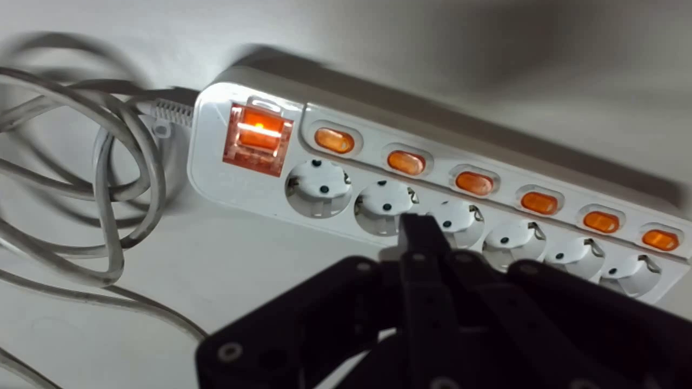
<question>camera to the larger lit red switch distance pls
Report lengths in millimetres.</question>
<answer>214 millimeters</answer>
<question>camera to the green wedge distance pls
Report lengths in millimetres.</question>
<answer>green wedge not visible</answer>
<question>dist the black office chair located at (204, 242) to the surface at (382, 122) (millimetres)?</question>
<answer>not found</answer>
